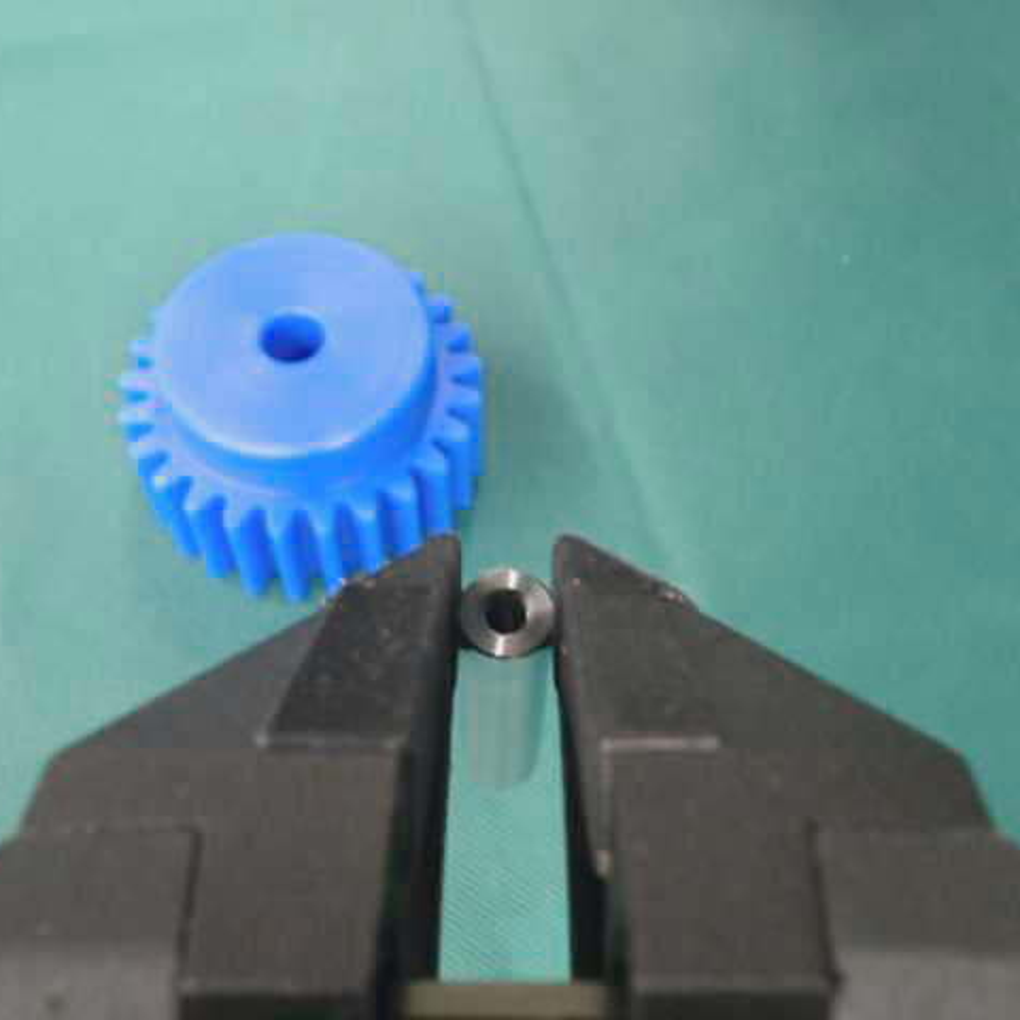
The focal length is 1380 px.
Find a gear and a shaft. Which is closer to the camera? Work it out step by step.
Gear: pixel (300, 406), depth ≈ 27.9 cm
Shaft: pixel (513, 613), depth ≈ 15.0 cm
Compare the depths: 15.0 < 27.9
Closer: shaft
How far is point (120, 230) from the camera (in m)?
0.363
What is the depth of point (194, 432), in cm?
27.8
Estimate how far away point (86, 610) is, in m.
0.304
